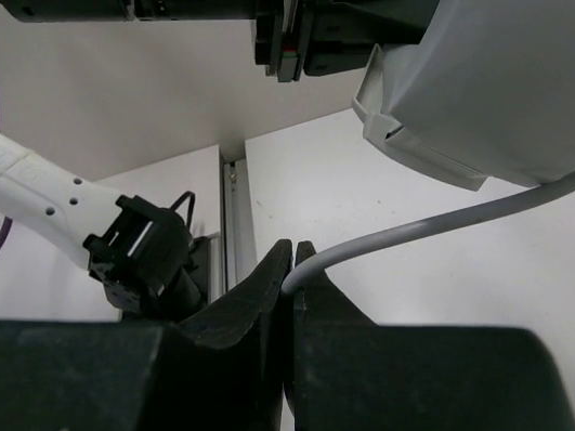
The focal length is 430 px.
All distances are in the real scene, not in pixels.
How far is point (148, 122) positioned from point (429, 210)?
0.43 meters

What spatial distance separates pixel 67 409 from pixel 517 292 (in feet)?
1.44

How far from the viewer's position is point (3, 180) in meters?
0.36

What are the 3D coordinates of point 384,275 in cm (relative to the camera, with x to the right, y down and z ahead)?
(10.4, 6.4, 45.0)

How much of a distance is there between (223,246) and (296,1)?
42.1 cm

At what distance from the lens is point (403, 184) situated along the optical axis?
529 mm

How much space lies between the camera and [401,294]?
1.410 feet

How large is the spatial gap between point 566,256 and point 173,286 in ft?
1.28

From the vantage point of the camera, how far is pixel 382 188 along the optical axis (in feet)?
1.75

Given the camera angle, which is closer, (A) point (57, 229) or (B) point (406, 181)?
(A) point (57, 229)

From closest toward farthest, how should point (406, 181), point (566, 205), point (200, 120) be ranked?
point (566, 205), point (406, 181), point (200, 120)

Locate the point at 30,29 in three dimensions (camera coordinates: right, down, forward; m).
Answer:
(-0.319, -0.231, 0.531)

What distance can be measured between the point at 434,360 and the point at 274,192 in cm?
55.9

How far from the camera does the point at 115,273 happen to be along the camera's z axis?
37.0 centimetres

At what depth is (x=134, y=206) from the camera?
1.275 ft

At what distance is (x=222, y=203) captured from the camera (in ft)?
1.99

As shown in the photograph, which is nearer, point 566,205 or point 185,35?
point 566,205

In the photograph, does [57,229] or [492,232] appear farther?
[492,232]

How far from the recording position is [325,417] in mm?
30

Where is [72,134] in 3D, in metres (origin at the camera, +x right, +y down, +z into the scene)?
(-0.320, -0.120, 0.641)

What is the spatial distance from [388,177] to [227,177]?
25.1cm

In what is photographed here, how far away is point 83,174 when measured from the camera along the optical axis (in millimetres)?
696

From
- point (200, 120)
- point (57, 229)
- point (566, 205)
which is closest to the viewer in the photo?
point (57, 229)
